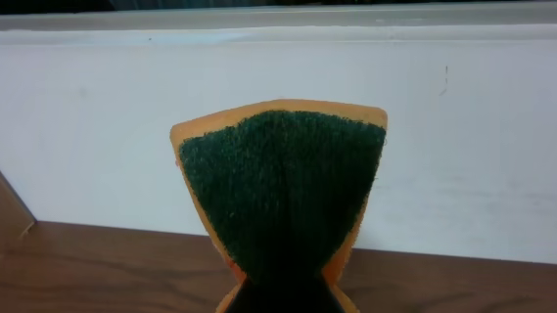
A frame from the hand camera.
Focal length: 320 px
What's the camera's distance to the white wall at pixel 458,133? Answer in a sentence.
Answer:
As far as I can tell, the white wall at pixel 458,133 is 39.4 centimeters from the camera.
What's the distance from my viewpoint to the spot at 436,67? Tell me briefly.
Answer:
The spot at 436,67 sits 35.2 centimeters from the camera.
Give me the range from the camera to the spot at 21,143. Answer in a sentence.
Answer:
The distance from the camera to the spot at 21,143 is 51.7 centimeters.
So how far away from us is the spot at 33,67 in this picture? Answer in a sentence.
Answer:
The range from the camera to the spot at 33,67 is 42.7 centimeters.
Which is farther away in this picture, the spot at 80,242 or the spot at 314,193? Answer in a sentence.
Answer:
In terms of distance to the camera, between the spot at 80,242 and the spot at 314,193 the larger belongs to the spot at 80,242.
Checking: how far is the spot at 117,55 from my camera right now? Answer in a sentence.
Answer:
The spot at 117,55 appears at a camera distance of 39.9 centimeters.
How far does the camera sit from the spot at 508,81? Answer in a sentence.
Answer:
Measured from the camera, the spot at 508,81 is 34.9 centimeters away.
